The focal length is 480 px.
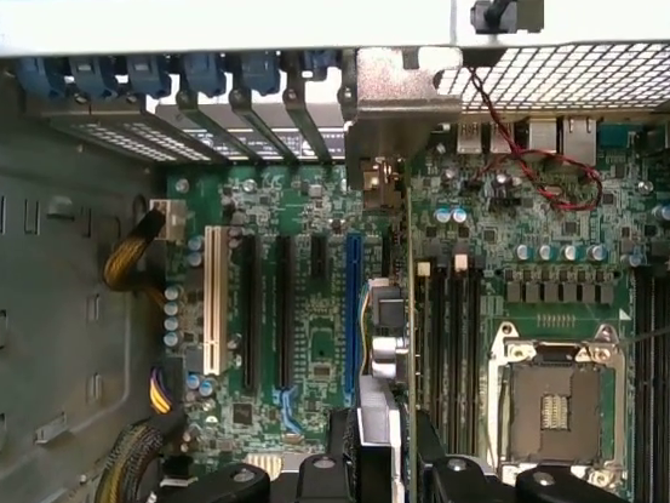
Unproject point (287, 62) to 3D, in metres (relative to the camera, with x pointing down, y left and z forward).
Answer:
(-0.069, 0.017, 0.173)

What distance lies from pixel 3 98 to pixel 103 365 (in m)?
0.133

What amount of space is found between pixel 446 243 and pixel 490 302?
0.043m

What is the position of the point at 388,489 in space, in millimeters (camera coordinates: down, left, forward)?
(55, -12, 111)

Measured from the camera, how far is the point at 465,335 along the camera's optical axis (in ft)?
0.904

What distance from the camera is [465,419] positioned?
27.5 cm

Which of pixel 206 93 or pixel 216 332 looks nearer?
pixel 206 93

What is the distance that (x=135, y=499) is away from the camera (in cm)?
21.7

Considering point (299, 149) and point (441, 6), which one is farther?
point (299, 149)

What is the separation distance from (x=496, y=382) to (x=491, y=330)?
0.030 metres

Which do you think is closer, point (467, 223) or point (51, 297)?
point (51, 297)

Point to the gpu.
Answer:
(382, 327)

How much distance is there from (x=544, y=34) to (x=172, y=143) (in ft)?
0.568

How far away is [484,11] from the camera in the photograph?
0.127 meters

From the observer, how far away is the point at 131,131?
0.209 meters

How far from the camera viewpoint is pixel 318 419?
0.932 feet

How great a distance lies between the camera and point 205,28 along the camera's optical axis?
0.135 meters

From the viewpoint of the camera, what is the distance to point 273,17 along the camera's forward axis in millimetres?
133
